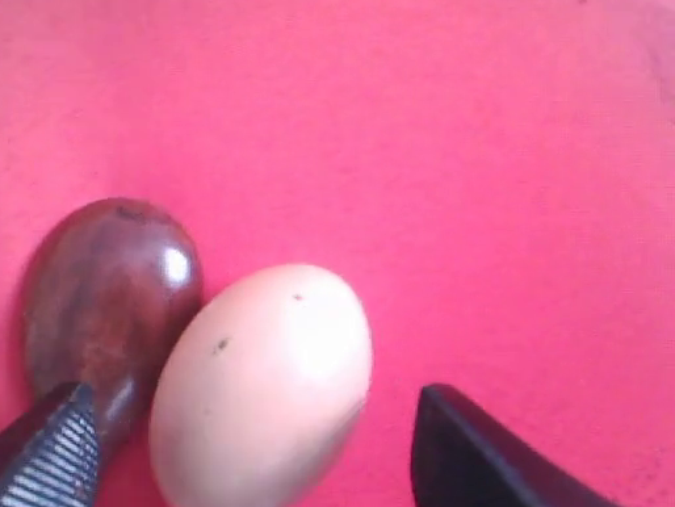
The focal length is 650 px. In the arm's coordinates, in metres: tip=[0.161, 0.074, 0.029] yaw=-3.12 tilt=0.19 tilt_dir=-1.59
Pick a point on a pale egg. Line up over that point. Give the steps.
Pale egg: pixel (261, 386)
Spot straight below the gripper: (260, 431)
Gap right in the picture: about 0.000 m
Gap up in the picture: about 0.009 m
Picture right, in the arm's axes = (cos(yaw), sin(yaw)) = (cos(-3.12), sin(-3.12)) = (-1.000, -0.022)
Picture up, in the arm's axes = (-sin(yaw), cos(yaw)) = (0.022, -1.000)
Move = gap right * picture right + gap up * picture up = 0.000 * (-1.000, -0.022) + 0.009 * (0.022, -1.000) = (0.000, -0.009) m
Target = tip + move = (0.161, 0.074) + (0.000, -0.009) = (0.161, 0.065) m
Length of the move = sqrt(0.000^2 + (-0.009)^2) = 0.009 m
Already lined up (within 0.02 m)? 0.009 < 0.02, so yes
